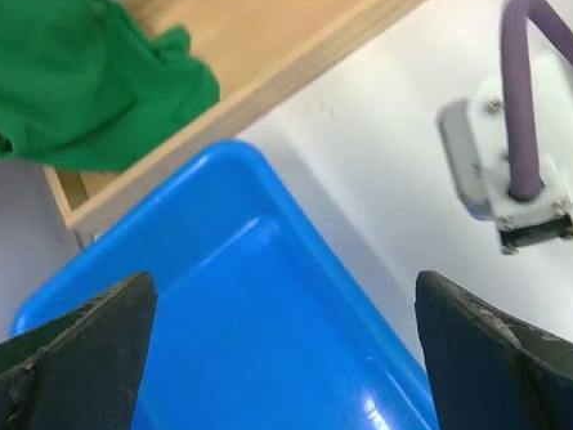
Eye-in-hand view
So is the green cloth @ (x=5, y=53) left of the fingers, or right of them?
left
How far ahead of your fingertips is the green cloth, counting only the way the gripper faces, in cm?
about 31.4 centimetres
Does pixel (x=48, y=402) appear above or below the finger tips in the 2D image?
below
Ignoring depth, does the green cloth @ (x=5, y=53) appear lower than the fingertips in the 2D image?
no
